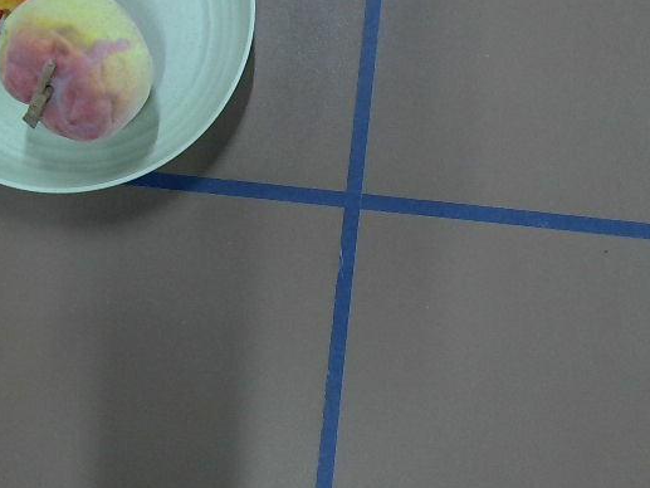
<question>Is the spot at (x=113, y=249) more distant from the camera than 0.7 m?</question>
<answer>no</answer>
